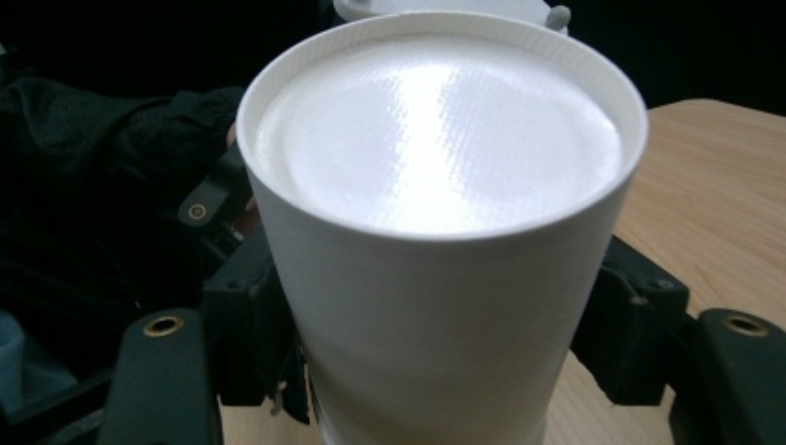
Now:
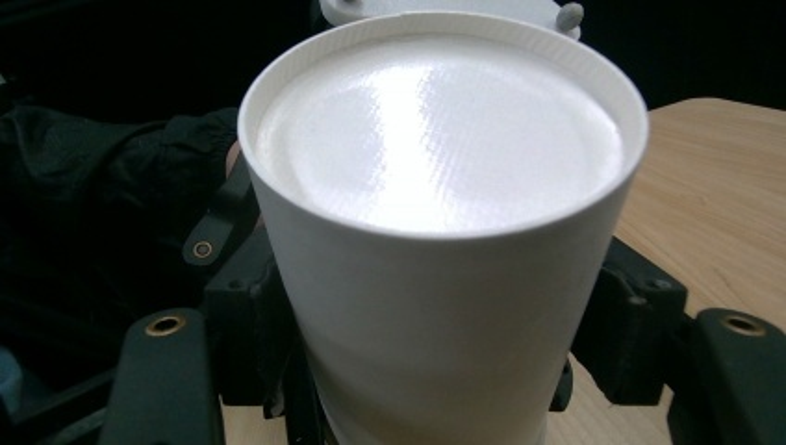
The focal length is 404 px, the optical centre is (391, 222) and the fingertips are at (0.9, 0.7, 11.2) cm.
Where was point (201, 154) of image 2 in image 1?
[203, 128]
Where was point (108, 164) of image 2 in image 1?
[112, 137]
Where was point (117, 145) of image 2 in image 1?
[122, 119]
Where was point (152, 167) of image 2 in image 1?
[156, 141]
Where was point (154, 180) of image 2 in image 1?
[158, 154]
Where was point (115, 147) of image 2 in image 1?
[120, 120]
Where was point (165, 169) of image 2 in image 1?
[169, 142]
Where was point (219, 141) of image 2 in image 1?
[222, 117]
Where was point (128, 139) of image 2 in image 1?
[133, 113]
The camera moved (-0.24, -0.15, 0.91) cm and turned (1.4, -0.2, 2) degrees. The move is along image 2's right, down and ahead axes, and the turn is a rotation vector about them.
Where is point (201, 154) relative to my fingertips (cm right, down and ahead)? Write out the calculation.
Same point in image 1: (203, 128)
Lens distortion: small
Without the rotation = (203, 128) rotated by (-1.4, 0.2, -2) degrees = (203, 145)
Shift in y = 145 - 154 = -9 px, too small to triangulate
Depth ~ 26.6 cm
Right of the camera = (x - centre x) * depth / focal length = (201 - 391) * 26.6 / 404 = -12.5 cm
Down from the camera = (y - centre y) * depth / focal length = (154 - 222) * 26.6 / 404 = -4.5 cm
Offset = (right, down, depth) - fingertips = (-12.5, -4.5, 26.6) - (0.9, 0.7, 11.2) = (-13.4, -5.2, 15.4) cm
Between the fingers? no
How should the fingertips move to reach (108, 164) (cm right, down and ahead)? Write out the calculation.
Same point in image 1: (112, 137)
Lens distortion: small
Without the rotation = (112, 137) rotated by (-1.4, 0.2, -2) degrees = (113, 157)
Shift in y = 157 - 164 = -7 px, too small to triangulate
Depth ~ 27.6 cm
Right of the camera ~ -19.6 cm
Down from the camera ~ -4.0 cm
Offset = (right, down, depth) - fingertips = (-19.6, -4.0, 27.6) - (0.9, 0.7, 11.2) = (-20.5, -4.7, 16.4) cm
Between the fingers? no
